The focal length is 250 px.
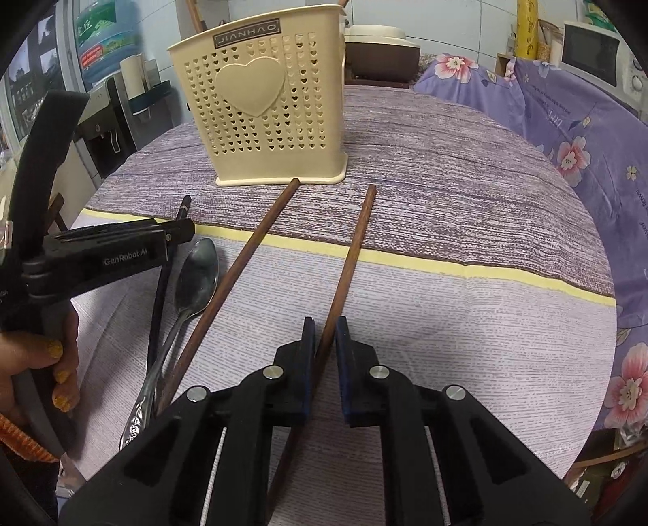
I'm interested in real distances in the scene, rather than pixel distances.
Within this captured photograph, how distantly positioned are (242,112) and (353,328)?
180 mm

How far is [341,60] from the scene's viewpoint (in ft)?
0.453

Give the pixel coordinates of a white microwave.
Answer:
(599, 53)

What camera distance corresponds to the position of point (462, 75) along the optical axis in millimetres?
485

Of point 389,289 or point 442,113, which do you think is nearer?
point 389,289

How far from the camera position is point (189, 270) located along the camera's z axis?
0.498ft

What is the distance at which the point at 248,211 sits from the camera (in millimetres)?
200

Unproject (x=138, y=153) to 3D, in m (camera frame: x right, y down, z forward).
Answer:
(-0.380, -0.221, 0.366)

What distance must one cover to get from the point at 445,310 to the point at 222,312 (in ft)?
0.433

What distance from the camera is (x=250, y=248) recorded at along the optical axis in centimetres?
16.8

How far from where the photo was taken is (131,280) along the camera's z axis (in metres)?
0.162

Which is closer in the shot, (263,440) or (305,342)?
(263,440)

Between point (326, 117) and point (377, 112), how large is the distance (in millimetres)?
235

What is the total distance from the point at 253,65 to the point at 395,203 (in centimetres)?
15.6

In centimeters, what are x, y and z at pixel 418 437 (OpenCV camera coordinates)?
(2.4, 4.5, 4.8)

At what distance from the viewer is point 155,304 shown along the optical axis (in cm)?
14.1

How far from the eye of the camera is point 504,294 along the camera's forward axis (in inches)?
5.03

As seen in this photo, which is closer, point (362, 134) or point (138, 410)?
point (138, 410)
